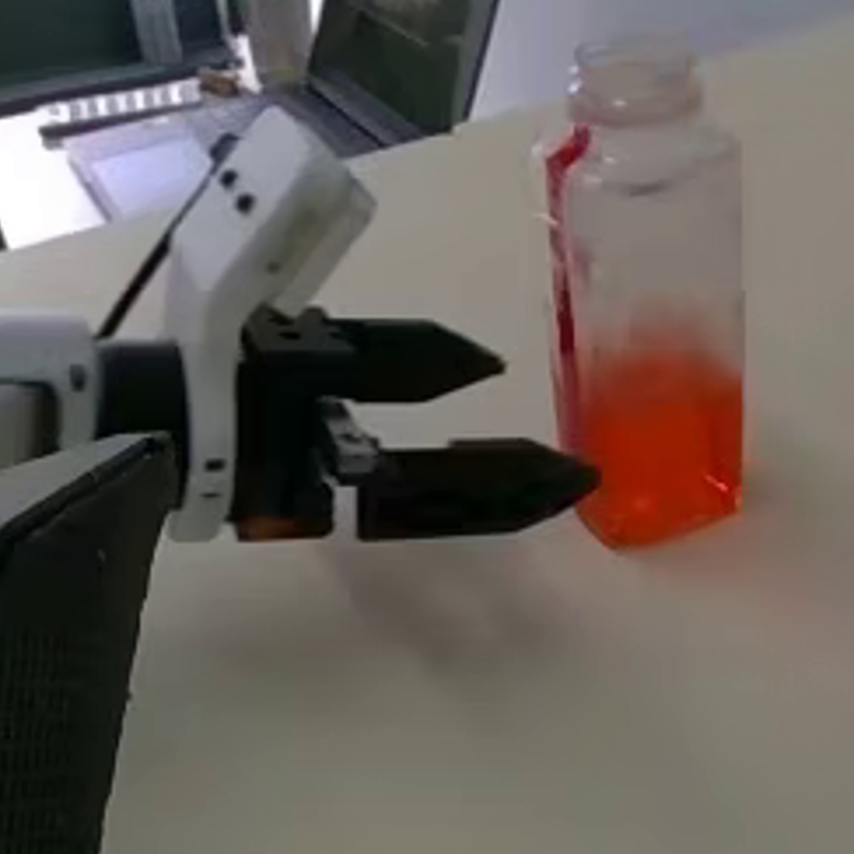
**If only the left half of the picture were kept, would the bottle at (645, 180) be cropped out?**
yes

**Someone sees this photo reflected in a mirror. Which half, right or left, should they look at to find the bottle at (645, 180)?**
left

